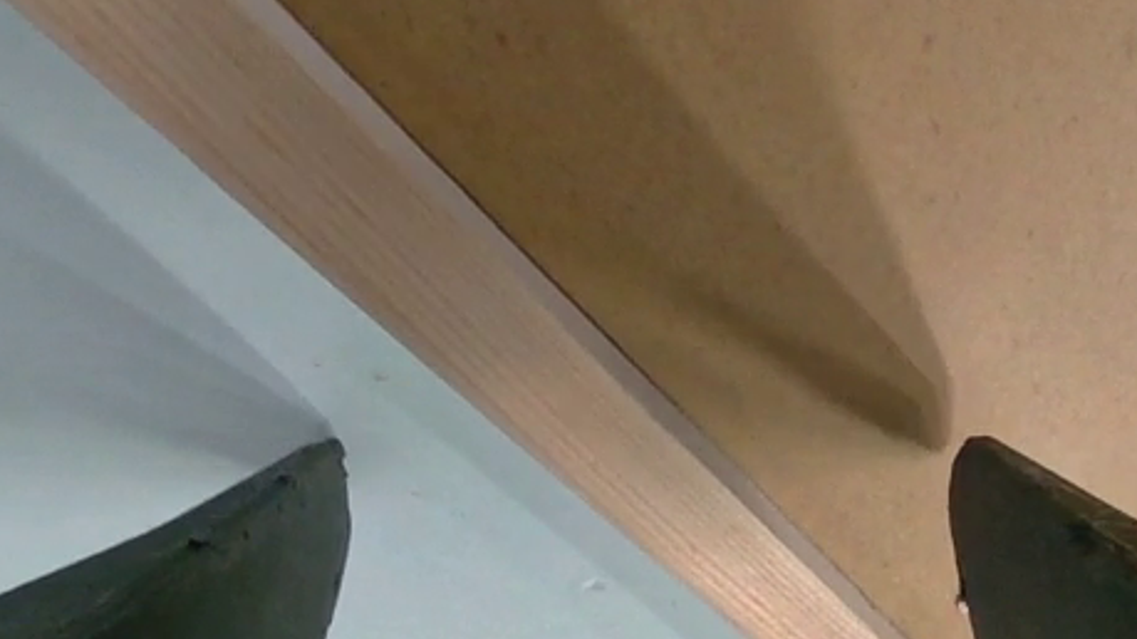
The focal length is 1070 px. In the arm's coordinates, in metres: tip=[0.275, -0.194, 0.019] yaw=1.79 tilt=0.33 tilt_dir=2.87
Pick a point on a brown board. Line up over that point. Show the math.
Brown board: pixel (1068, 92)
Where the gripper would land: (645, 464)
Gap right in the picture: about 0.052 m
Gap up in the picture: about 0.052 m
Picture right, in the arm's axes = (cos(yaw), sin(yaw)) = (cos(1.79), sin(1.79)) = (-0.217, 0.976)
Picture up, in the arm's axes = (-sin(yaw), cos(yaw)) = (-0.976, -0.217)
Move = gap right * picture right + gap up * picture up = 0.052 * (-0.217, 0.976) + 0.052 * (-0.976, -0.217) = (-0.062, 0.039) m
Target = tip + move = (0.275, -0.194) + (-0.062, 0.039) = (0.213, -0.155) m
Length of the move = sqrt((-0.062)^2 + 0.039^2) = 0.073 m
Lined up already (within 0.02 m)? 0.073 >= 0.02, so no
